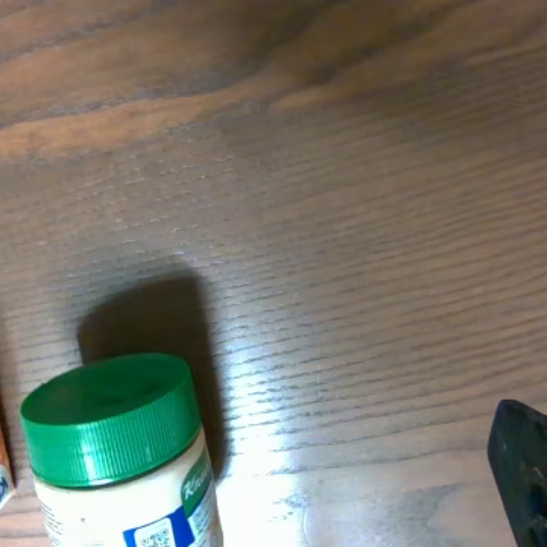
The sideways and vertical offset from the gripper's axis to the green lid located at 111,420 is 39 millimetres to the left and 40 millimetres down.
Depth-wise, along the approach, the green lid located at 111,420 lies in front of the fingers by 55 millimetres.
